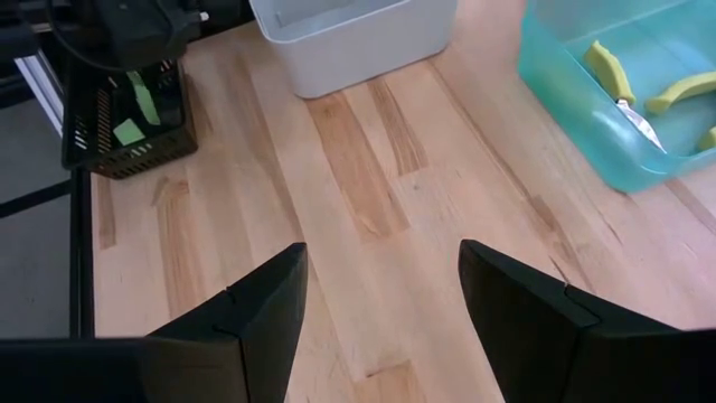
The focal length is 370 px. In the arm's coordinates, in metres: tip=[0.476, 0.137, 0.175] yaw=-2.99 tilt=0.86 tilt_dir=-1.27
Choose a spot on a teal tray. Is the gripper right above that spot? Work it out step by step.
Teal tray: pixel (657, 33)
Where the gripper would land: (413, 339)
Offset right in the image ≈ 0.267 m
Offset up in the image ≈ 0.289 m
Image right, in the arm's axes = (cos(yaw), sin(yaw)) = (cos(-2.99), sin(-2.99)) = (-0.989, -0.151)
Image up, in the arm's axes = (-sin(yaw), cos(yaw)) = (0.151, -0.989)
Move = offset right × image right + offset up × image up = 0.267 × (-0.989, -0.151) + 0.289 × (0.151, -0.989) = (-0.220, -0.326) m
New position = tip + move = (0.476, 0.137) + (-0.220, -0.326) = (0.256, -0.189) m
Distance to move = √((-0.220)² + (-0.326)²) = 0.393 m
Lined up (within 0.02 m)? 0.393 ≥ 0.02, so no
